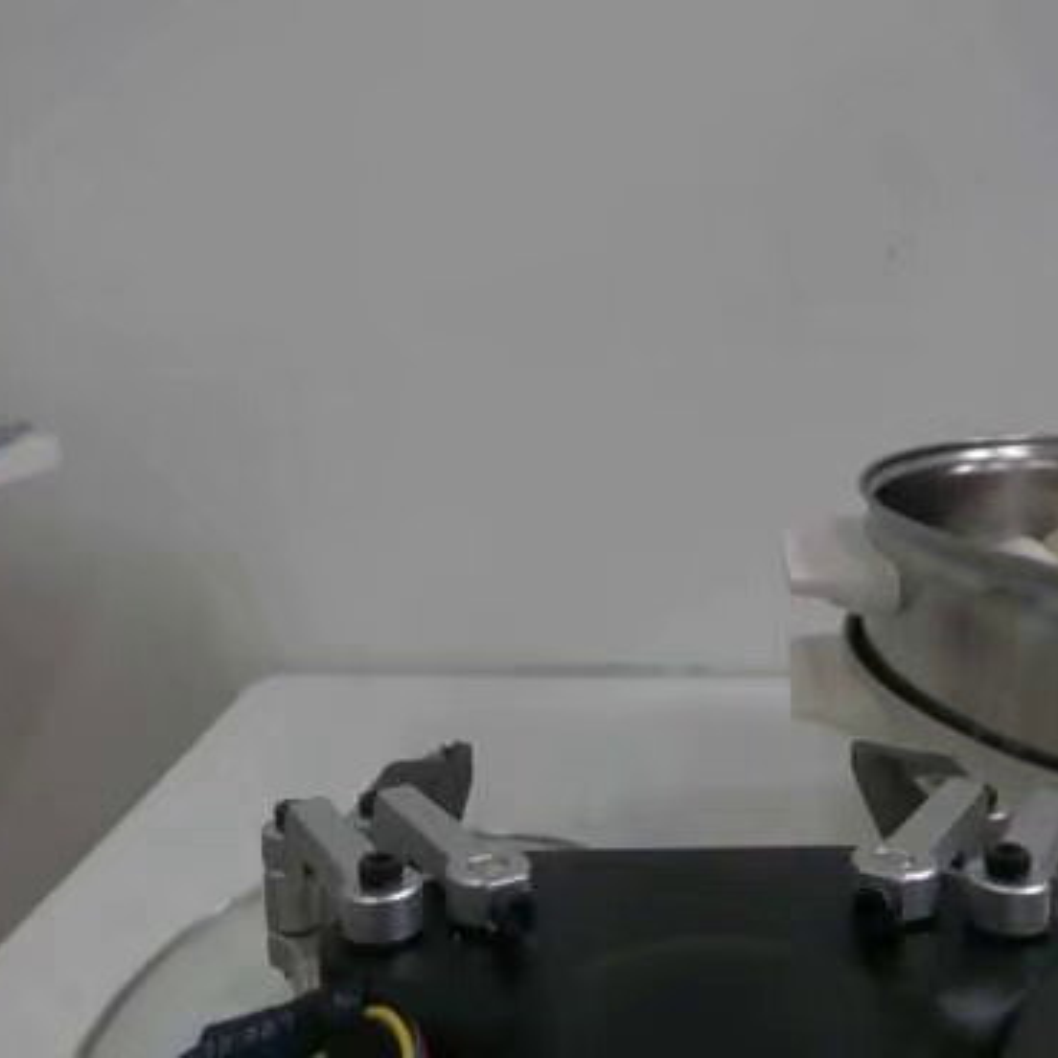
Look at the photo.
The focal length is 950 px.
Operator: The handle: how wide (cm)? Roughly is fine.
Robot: Roughly 4 centimeters
